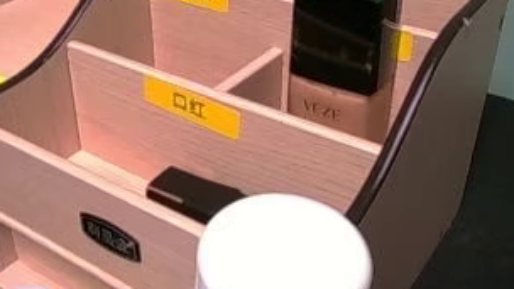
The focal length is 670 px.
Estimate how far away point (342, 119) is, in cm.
27.3
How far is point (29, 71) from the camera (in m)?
0.299
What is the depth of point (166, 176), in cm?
28.8
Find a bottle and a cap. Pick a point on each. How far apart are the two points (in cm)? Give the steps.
Bottle: pixel (345, 12), depth ≈ 25.1 cm
Cap: pixel (286, 267), depth ≈ 12.4 cm
Offset in the image plane ≈ 7.6 cm
Depth offset = 25.1 − 12.4 = 12.7 cm
Total distance = √(offset in the image plane² + depth offset²) = √(7.6² + 12.7²) = 14.8 cm
